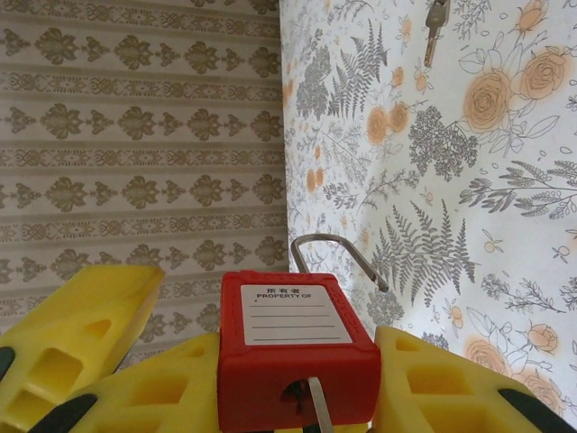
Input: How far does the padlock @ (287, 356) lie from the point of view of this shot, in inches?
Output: about 3.1 in
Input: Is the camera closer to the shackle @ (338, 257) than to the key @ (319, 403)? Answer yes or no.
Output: no
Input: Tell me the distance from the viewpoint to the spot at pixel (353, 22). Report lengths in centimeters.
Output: about 42.2 cm
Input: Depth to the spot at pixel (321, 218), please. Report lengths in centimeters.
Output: about 55.7 cm
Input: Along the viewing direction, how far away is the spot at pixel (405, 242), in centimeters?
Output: about 35.0 cm
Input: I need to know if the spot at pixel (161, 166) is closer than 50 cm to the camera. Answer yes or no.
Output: no
